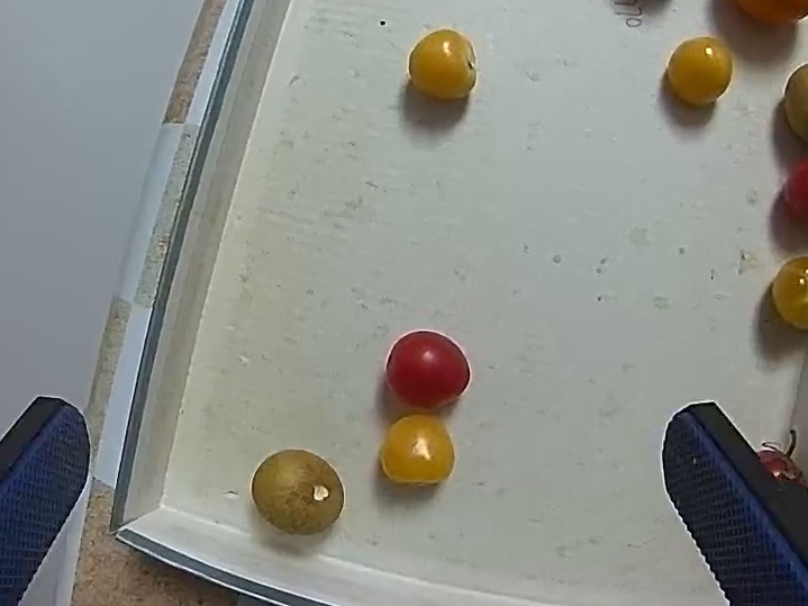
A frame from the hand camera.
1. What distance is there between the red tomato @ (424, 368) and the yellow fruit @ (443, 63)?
0.092 m
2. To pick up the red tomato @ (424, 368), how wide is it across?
0.024 m
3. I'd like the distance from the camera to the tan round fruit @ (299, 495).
0.193 m
